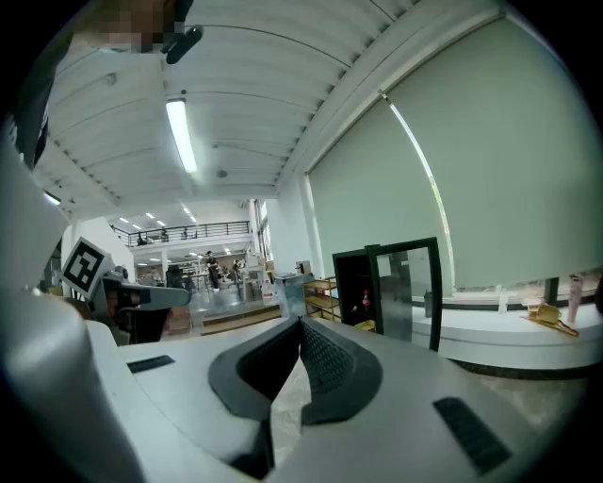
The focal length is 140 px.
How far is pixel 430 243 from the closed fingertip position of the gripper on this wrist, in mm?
837

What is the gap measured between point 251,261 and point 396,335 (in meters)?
3.451

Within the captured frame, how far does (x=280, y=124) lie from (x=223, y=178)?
169.2cm

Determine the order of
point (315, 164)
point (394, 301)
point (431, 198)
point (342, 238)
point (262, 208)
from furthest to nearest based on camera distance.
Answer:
point (262, 208), point (315, 164), point (342, 238), point (431, 198), point (394, 301)

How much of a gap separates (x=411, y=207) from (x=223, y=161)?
113.87 inches

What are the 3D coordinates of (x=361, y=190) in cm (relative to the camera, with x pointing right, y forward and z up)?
(72.7, 158.0, 65.3)

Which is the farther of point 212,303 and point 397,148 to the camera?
point 212,303

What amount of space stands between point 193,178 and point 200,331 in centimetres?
291.4

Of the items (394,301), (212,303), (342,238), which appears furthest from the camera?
(212,303)

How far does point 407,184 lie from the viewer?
1.091 meters

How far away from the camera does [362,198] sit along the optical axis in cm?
159.2

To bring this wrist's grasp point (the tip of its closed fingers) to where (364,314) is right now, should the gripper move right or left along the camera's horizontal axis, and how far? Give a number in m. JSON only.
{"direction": "right", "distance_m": 0.456}

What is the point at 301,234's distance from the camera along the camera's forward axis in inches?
103.55

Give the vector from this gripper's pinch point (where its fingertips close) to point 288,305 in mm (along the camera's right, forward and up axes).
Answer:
(-182, 1948, -876)

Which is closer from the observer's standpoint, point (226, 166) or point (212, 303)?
point (226, 166)

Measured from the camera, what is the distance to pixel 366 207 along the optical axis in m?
1.559

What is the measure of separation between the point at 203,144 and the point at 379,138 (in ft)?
7.941

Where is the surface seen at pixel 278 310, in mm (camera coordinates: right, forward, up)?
(-463, 2710, -1356)

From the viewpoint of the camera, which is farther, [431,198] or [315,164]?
[315,164]

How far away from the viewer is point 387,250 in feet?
2.140

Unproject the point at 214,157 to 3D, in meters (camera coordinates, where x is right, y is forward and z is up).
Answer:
(-1.492, 1.993, 1.496)

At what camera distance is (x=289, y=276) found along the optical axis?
218.0 cm

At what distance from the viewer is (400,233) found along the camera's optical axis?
1.228m

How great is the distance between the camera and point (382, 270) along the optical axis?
0.666 m

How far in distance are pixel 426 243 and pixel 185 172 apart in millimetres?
3346

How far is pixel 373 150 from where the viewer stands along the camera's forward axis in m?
1.326

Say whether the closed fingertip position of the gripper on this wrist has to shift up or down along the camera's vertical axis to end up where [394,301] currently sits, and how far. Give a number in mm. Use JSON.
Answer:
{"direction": "down", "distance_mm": 263}
